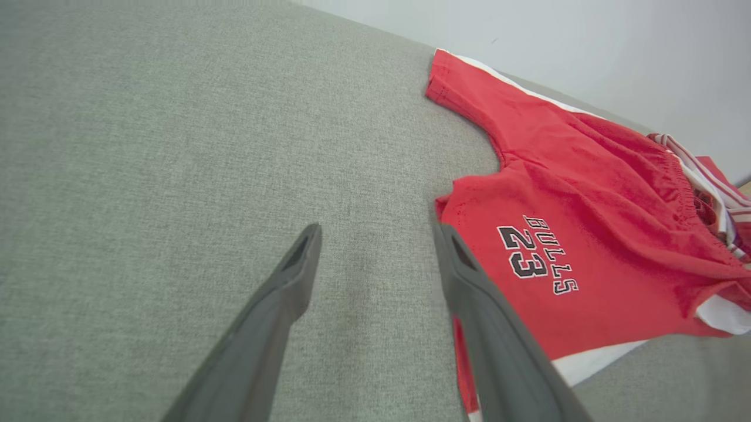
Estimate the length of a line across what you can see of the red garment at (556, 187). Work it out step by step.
Physical span ≈ 32.1 cm
Edges: (452, 56), (672, 332)
Span in the image = √((672 − 452)² + (332 − 56)²) = 353 px
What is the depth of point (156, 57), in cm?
19.5
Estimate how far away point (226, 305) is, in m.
0.129
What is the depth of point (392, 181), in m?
0.189
